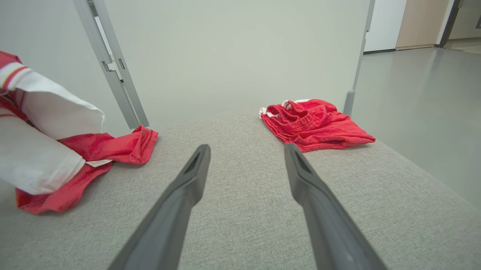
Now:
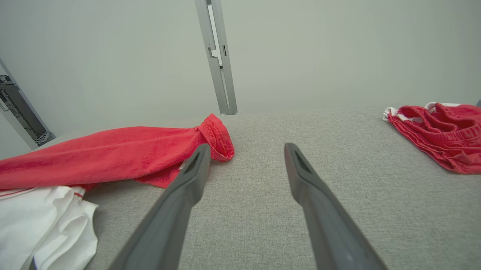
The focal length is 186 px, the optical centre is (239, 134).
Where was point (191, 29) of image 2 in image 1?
[79, 43]
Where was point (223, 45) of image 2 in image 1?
[119, 59]
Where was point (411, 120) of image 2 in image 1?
[276, 116]
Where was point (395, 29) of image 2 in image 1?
[274, 42]
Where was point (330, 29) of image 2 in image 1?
[223, 43]
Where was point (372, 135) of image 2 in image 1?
[246, 132]
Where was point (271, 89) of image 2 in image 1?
[179, 99]
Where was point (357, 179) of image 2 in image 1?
[225, 170]
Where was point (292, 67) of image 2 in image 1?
[196, 77]
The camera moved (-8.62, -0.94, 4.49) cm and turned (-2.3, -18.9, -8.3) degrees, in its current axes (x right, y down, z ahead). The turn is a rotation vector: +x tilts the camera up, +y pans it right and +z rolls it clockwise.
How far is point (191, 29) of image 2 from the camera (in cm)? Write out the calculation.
Same point in image 1: (79, 43)
Lens distortion: too large to triangulate
Depth by eye ≈ 63.9 cm
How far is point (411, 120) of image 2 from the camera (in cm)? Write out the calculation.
Same point in image 1: (276, 116)
Lens distortion: too large to triangulate
Depth by eye ≈ 30.5 cm
